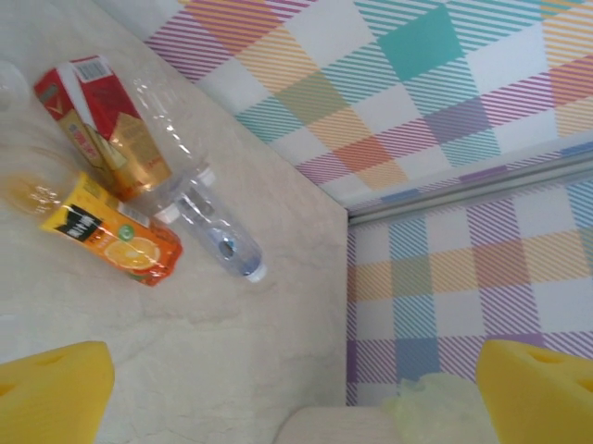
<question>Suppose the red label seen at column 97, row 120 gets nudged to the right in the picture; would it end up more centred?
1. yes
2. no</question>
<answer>1.</answer>
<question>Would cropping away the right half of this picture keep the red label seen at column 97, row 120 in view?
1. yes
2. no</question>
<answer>1.</answer>
